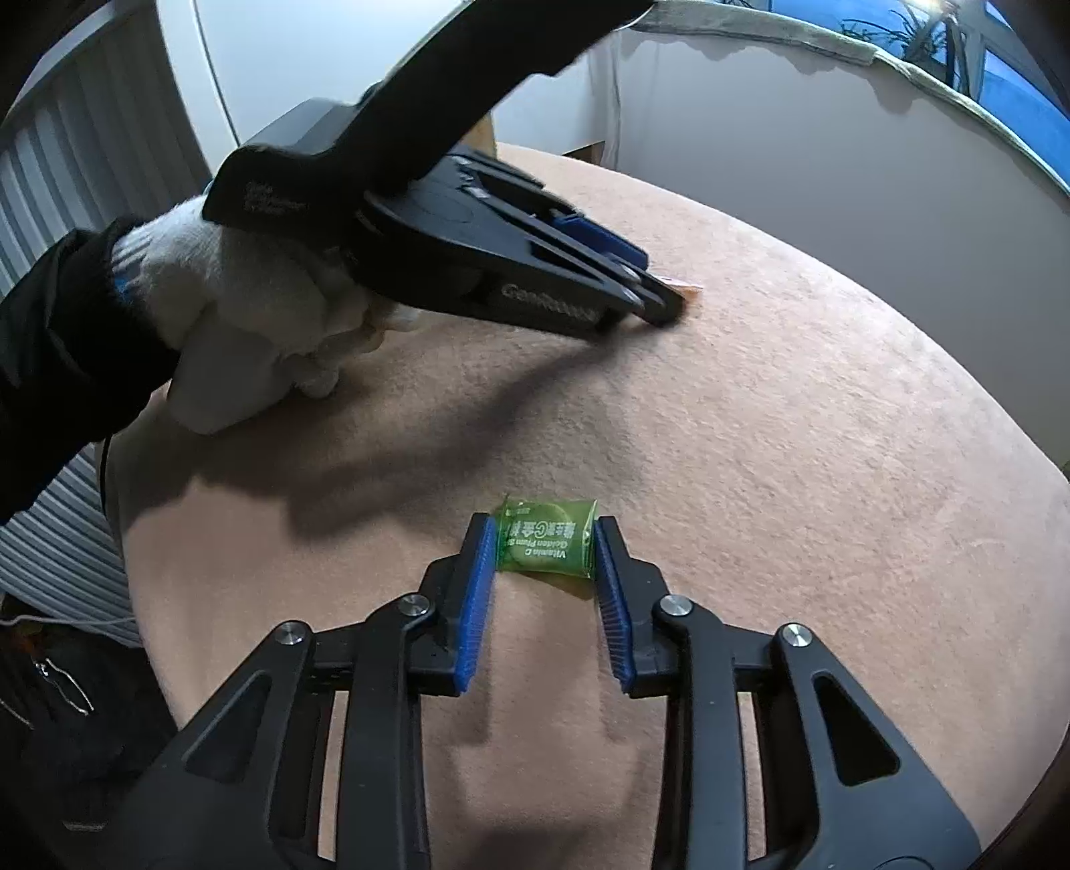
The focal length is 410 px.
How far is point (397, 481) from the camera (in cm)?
14.3
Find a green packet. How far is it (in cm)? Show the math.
Position in the image: (540, 536)
Endpoints: (541, 572), (547, 501)
Size in pixels = sqrt((547 - 541)^2 + (572 - 501)^2) = 71 px
Physical size: about 2.2 cm
Depth = focal length * physical size / size in pixels = 410 * 2.2 / 71 = 12.7 cm
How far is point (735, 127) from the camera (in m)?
0.477
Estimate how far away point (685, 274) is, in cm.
19.9
